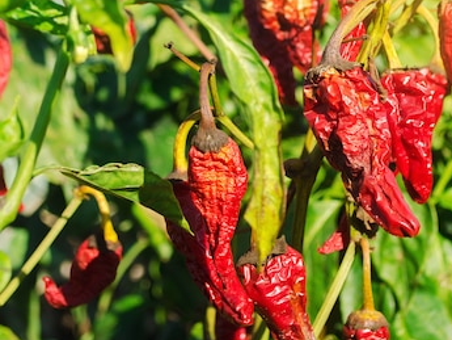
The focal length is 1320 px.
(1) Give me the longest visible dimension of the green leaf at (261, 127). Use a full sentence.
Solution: A ruler laid along the green leaf at (261, 127) would read about 10.4 centimetres.
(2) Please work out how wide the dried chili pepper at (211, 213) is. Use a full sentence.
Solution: To fit around the dried chili pepper at (211, 213), the fingers should spread 3.4 centimetres.
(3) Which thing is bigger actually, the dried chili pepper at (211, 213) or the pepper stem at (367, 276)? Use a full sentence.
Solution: Of the dried chili pepper at (211, 213) and the pepper stem at (367, 276), the bigger one in real life is the dried chili pepper.
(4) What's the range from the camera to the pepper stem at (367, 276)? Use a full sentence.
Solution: The pepper stem at (367, 276) lies at roughly 66.1 centimetres from the camera.
